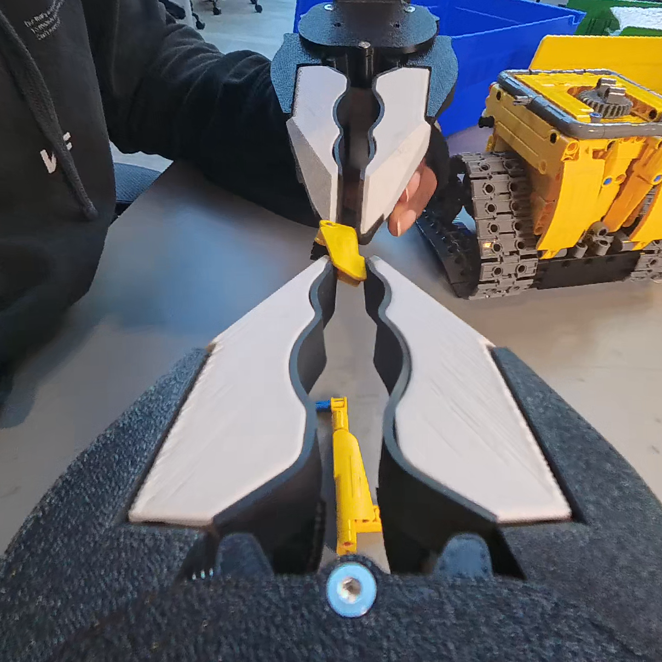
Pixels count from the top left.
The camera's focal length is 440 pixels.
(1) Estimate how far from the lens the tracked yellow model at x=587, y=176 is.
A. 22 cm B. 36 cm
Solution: A. 22 cm
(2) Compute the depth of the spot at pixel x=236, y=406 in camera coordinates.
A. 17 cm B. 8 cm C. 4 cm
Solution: B. 8 cm
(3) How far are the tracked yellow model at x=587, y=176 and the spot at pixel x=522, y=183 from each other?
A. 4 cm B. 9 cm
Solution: A. 4 cm
